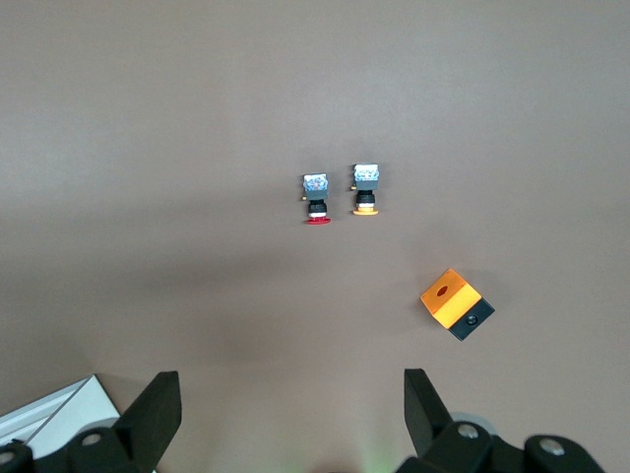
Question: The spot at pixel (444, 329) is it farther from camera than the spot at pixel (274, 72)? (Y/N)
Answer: Y

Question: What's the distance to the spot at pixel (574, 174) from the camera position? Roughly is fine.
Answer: about 596 mm

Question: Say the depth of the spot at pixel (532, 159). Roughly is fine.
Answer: about 590 mm

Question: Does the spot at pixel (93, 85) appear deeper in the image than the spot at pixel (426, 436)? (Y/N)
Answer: Y

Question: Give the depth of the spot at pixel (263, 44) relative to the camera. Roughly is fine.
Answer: about 550 mm

